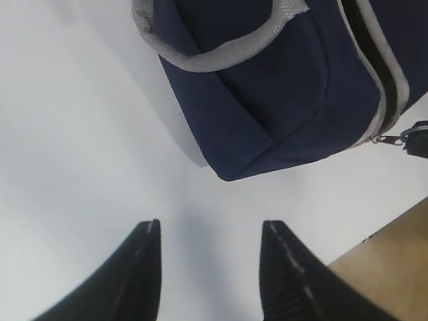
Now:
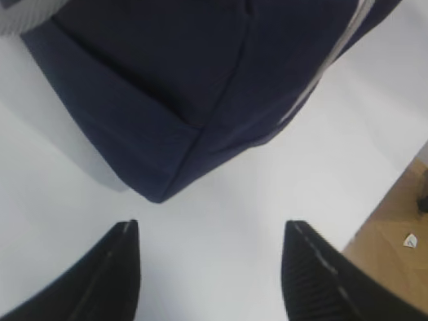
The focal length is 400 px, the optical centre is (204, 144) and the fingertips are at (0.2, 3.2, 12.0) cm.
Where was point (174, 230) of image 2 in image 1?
[230, 201]
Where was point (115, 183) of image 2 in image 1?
[198, 160]
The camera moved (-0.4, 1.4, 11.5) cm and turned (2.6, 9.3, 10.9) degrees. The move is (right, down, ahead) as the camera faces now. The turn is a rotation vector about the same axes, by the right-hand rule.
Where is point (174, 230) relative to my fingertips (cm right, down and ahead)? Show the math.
Same point in image 1: (230, 201)
Lens distortion: small
Corrected for the turn = (230, 201) rotated by (-2.6, -9.3, -10.9) degrees = (177, 220)
Shift in y = 220 − 230 = -10 px
Pixels from centre = 220 − 144 = 76 px
Depth = (focal length × move down − pixels from centre × move ahead) ÷ shift = (400 × 1.4 − 76 × 11.5) ÷ (-10) = (560 − 874) ÷ (-10) = -314 ÷ (-10) = 31.4 cm
Right of the camera = (x − centre x) × depth ÷ focal length = (174 − 204) × 31.4 ÷ 400 = -2.4 cm
Down from the camera = (y − centre y) × depth ÷ focal length = (230 − 144) × 31.4 ÷ 400 = 6.8 cm
From the fingertips = (right, down, depth) − fingertips = (-2.4, 6.8, 31.4) − (0.2, 3.2, 12.0) = (-2.6, 3.6, 19.4) cm
Between the fingers? no
